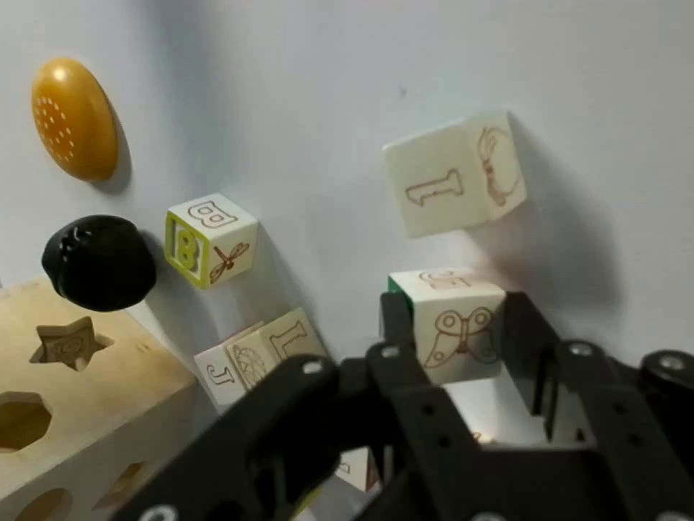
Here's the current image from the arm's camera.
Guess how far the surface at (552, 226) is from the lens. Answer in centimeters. 17.1 centimeters
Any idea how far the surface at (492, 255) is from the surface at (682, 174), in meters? 0.064 meters
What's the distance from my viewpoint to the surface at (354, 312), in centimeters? 24.0 centimeters
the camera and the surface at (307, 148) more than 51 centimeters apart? no
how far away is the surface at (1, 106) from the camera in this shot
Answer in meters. 0.391 meters
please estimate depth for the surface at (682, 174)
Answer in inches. 5.7 inches
